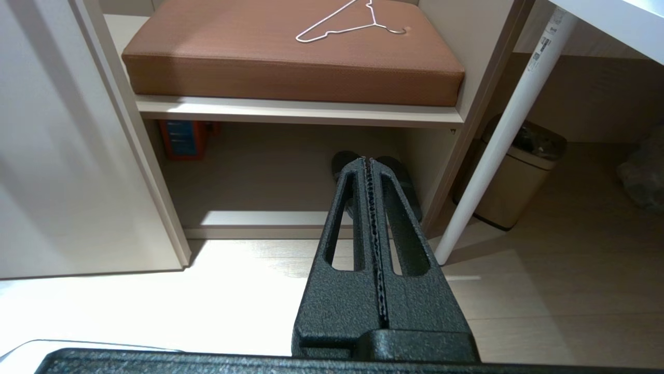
For this image, determine the depth of the bench cushion seen at (291, 57). Reply in plain English.

The camera sees the bench cushion seen at (291, 57) at a depth of 665 mm.

What's the depth to the surface at (137, 313)? Reply in plain English.

The distance between the camera and the surface at (137, 313) comes out to 793 mm.

What's the range from the camera to the surface at (568, 346)? Reply in plain English.

Looking through the camera, the surface at (568, 346) is about 827 mm away.

Find the distance between the surface at (472, 124) and the camera. Reply in plain English.

From where the picture was taken, the surface at (472, 124) is about 724 mm away.

i need the depth for the surface at (224, 39)
Reply in plain English.

The camera sees the surface at (224, 39) at a depth of 687 mm.

Is the surface at (35, 234) less than 600 mm away from where the picture was taken? Yes or no?

no

